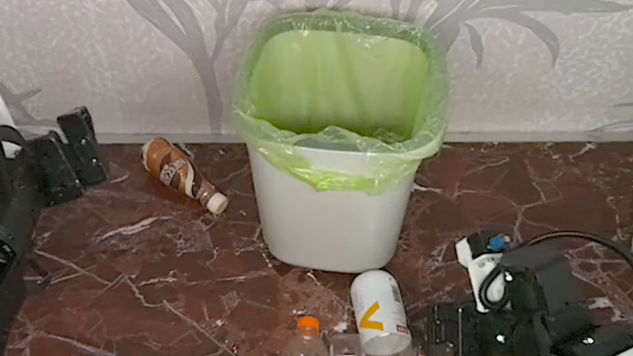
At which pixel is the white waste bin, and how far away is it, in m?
(305, 223), 0.975 m
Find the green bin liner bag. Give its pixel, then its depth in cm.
(350, 102), 106.3 cm
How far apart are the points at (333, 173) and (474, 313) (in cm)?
23.0
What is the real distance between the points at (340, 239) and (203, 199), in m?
0.245
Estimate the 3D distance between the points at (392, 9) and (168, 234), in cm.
49.9
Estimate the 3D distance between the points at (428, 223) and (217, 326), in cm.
37.6
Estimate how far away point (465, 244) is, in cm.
82.8
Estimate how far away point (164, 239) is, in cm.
110.4
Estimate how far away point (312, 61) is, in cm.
101.7
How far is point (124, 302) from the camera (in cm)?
104.0
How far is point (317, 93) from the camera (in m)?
1.056
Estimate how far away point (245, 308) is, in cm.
102.6
